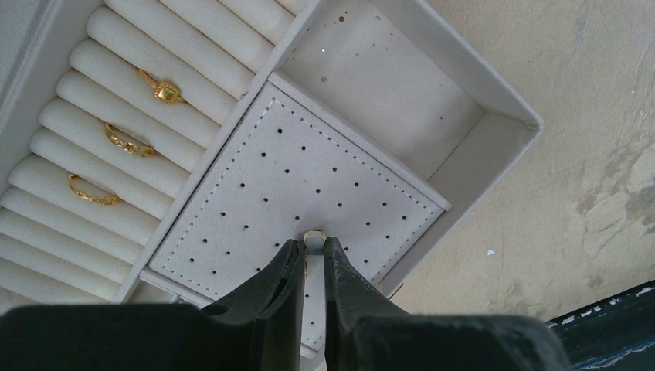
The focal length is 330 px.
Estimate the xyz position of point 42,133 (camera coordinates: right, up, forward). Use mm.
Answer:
(-117, 22, 132)

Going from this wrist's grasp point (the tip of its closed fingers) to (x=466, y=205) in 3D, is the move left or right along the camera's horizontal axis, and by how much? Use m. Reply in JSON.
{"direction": "right", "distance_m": 0.066}

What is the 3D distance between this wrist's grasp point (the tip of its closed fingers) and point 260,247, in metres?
0.026

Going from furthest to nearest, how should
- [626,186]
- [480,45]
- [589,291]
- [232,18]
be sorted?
[589,291]
[626,186]
[480,45]
[232,18]

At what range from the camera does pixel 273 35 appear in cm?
12.8

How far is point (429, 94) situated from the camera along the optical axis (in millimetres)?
166

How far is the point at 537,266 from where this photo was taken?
26.9 cm

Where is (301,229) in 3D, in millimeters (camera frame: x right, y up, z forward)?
(-14, -18, 152)

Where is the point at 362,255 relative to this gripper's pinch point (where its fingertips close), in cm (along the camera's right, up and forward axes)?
(2.2, -0.7, 1.1)

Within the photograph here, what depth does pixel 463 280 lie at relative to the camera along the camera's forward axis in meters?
0.267

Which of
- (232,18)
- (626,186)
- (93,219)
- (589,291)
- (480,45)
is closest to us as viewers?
(232,18)

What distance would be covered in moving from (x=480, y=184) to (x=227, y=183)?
0.109 m

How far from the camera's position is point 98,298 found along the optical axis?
162mm

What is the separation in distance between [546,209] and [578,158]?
42 mm

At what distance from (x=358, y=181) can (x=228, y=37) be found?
0.253 ft

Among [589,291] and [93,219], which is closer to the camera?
[93,219]

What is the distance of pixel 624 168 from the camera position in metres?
0.243

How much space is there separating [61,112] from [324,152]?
10.5 cm

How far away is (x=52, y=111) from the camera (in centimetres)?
12.8

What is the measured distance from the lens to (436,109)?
16.9 cm

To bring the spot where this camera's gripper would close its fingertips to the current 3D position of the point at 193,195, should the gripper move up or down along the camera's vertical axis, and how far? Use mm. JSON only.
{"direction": "up", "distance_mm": 22}

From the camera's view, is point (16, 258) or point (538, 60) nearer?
point (16, 258)

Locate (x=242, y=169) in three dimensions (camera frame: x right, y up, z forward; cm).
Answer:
(-3.8, 0.8, 13.9)

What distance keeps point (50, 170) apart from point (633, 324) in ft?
1.455

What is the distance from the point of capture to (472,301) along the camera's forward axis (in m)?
0.275

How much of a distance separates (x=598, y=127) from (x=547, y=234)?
0.086 meters

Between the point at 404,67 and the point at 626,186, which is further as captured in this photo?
the point at 626,186
